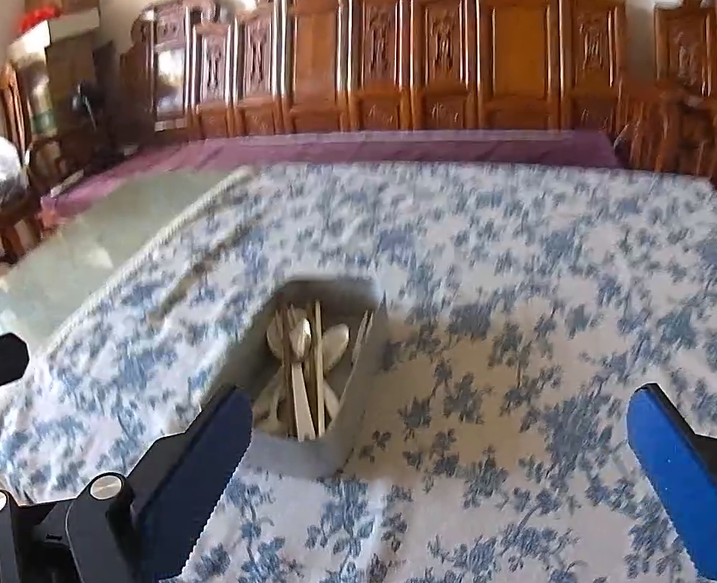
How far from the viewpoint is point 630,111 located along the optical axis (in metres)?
1.06

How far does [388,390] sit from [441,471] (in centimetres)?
10.2

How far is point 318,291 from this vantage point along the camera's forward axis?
50.8 centimetres

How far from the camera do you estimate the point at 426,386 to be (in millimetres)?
422

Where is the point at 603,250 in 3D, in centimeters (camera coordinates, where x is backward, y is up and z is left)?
(-55.5, 5.2, -32.4)

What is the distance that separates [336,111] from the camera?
60.76 inches

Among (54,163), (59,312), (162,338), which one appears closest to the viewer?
(162,338)

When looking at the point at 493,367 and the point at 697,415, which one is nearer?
the point at 697,415

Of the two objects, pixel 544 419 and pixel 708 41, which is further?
pixel 708 41

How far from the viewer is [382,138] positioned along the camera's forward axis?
1.45 m

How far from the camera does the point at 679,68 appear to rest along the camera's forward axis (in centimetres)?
107.6

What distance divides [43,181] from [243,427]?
6.638ft

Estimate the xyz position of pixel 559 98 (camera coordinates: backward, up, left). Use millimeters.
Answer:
(-1263, 607, -613)

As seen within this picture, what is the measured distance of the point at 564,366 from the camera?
40.8 cm

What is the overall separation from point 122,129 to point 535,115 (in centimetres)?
181.2

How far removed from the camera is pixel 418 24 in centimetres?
133.5

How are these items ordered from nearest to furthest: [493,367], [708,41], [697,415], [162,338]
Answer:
[697,415] → [493,367] → [162,338] → [708,41]

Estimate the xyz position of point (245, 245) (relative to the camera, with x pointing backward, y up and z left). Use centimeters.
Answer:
(-70.3, 6.8, 17.7)

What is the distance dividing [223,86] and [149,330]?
4.694 ft

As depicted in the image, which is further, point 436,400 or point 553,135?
point 553,135

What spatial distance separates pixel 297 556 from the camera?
0.984 ft

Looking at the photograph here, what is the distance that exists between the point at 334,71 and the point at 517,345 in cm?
135.5

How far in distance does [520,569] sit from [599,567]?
55mm
